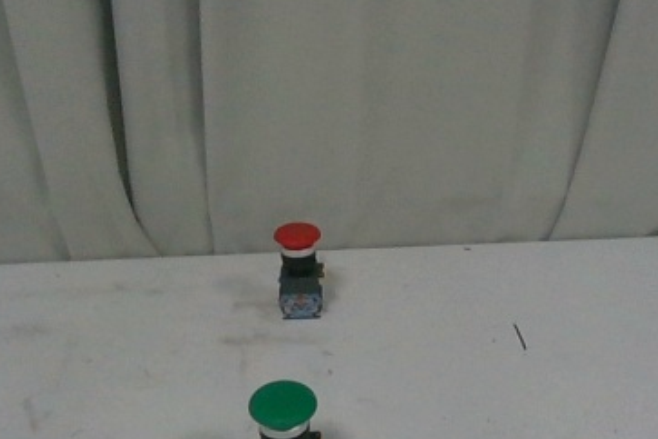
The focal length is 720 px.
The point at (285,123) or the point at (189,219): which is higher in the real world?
The point at (285,123)
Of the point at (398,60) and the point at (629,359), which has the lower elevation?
The point at (629,359)
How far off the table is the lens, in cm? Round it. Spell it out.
Thirty-four centimetres
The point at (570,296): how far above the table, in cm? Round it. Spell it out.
Zero centimetres
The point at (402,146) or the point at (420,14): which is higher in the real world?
The point at (420,14)
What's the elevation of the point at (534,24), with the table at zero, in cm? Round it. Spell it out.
Twenty-one centimetres
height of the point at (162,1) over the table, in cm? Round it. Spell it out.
Twenty-four centimetres
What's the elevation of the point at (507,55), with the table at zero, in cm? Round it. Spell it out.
Nineteen centimetres
